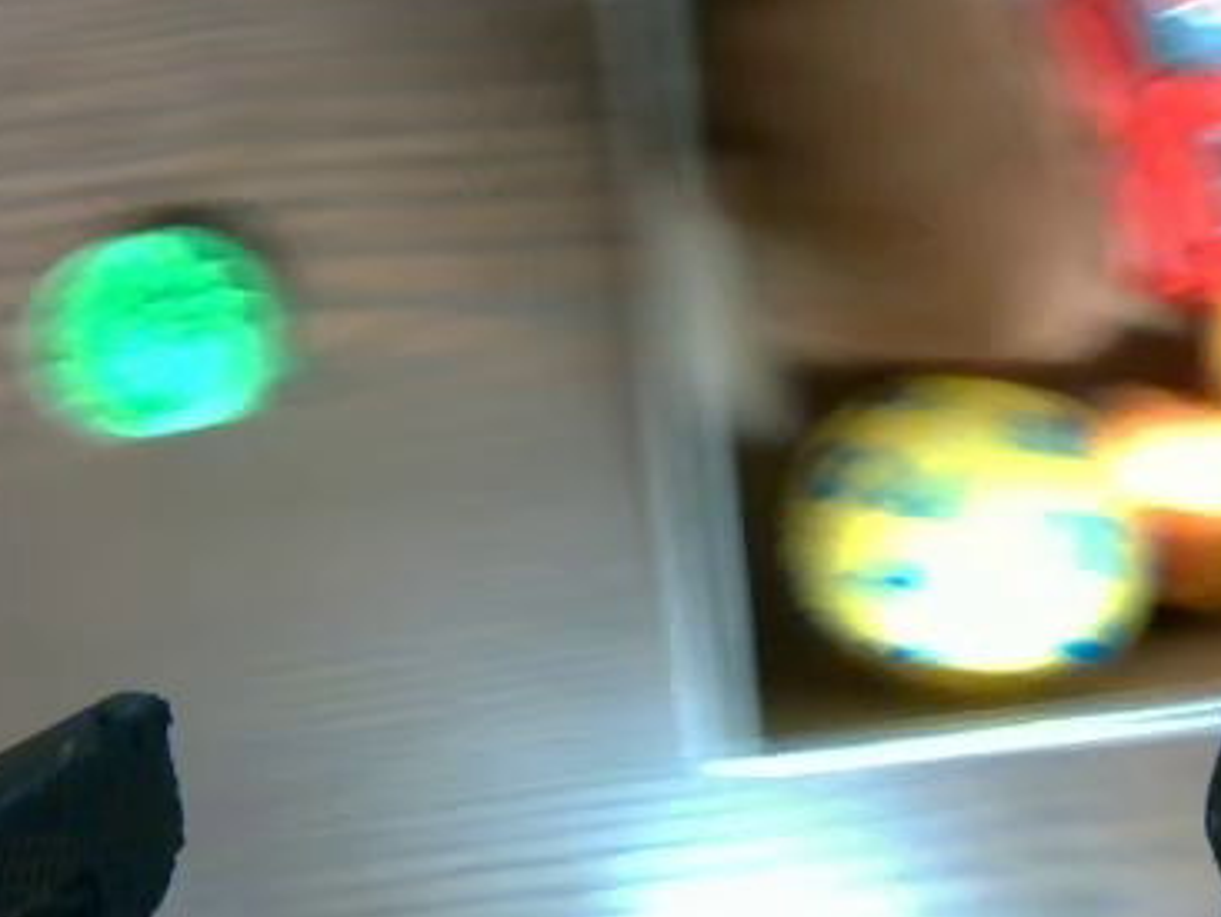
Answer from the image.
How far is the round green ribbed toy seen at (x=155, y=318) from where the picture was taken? Roughly 26.9 centimeters.
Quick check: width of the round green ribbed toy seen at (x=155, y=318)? Around 7.2 centimeters, I'd say.
